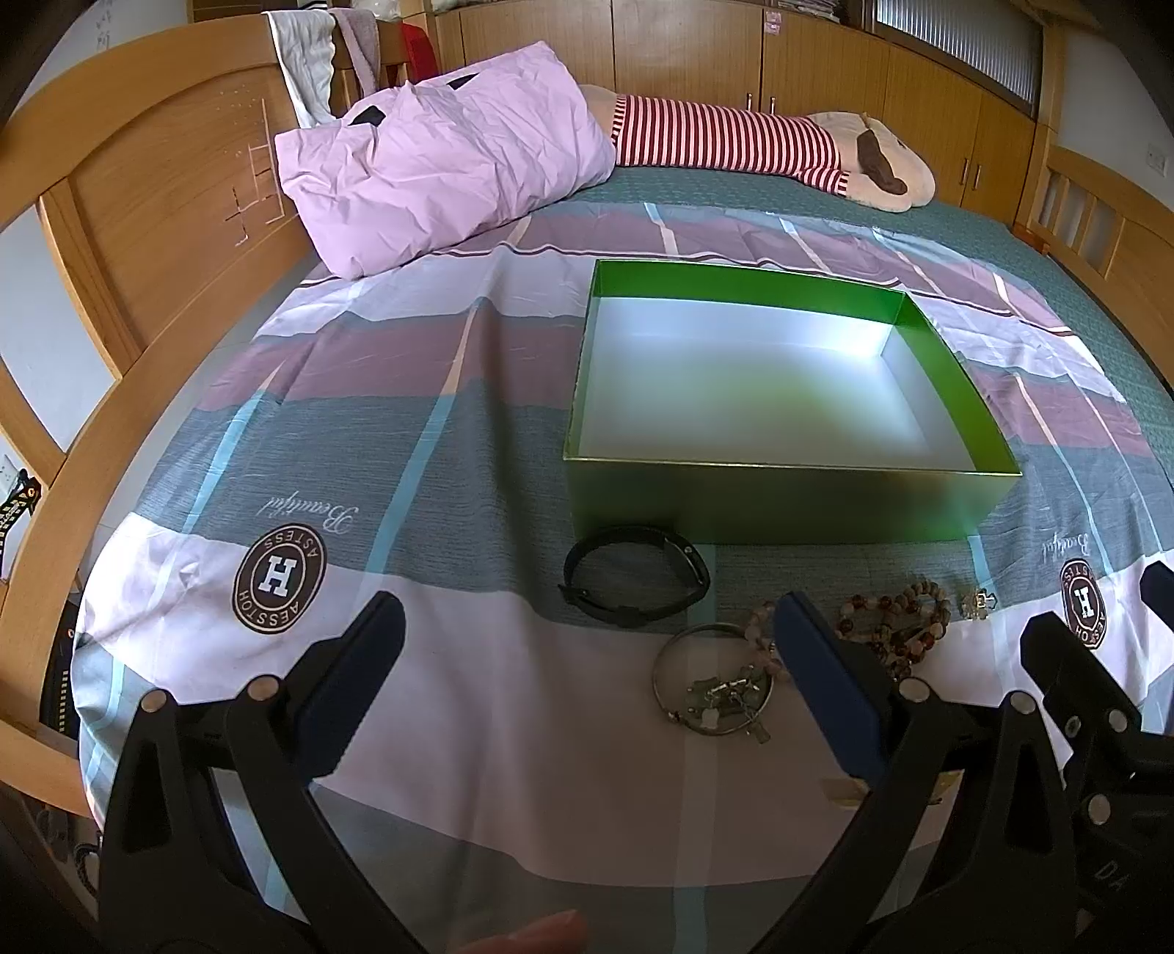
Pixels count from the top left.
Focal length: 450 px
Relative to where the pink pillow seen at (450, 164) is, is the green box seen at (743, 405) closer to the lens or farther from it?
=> Closer
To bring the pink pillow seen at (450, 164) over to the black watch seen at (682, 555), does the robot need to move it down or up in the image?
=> Down
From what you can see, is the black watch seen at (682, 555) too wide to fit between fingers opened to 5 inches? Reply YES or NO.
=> NO
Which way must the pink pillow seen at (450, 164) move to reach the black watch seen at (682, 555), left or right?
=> Right
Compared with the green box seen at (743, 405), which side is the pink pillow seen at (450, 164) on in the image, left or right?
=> Left
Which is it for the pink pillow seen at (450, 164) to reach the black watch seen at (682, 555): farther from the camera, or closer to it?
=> Closer
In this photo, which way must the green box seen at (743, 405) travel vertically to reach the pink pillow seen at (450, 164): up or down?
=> Up
